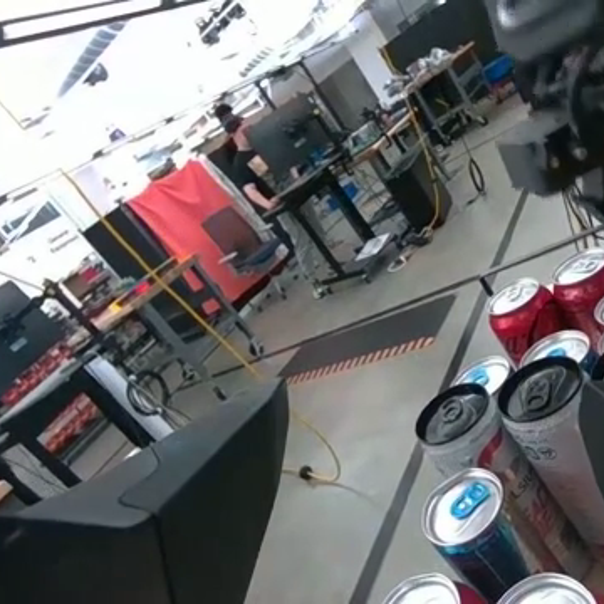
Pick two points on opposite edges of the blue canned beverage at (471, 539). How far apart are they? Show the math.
True size ≈ 3.9 cm
Edge pixels: (446, 559), (503, 515)
Size in pixels = √((503 − 446)² + (559 − 515)²) = 72 px
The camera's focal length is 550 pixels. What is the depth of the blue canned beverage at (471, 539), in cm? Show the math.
Distance from the camera = focal length × true size ÷ size in pixels = 550 × 3.9 ÷ 72 = 29.8 cm
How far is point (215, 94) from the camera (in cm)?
503.2
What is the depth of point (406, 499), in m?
1.999
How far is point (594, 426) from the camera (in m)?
0.099
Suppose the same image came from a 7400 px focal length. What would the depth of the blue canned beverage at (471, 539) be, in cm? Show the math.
Distance from the camera = focal length × true size ÷ size in pixels = 7400 × 3.9 ÷ 72 = 400.8 cm
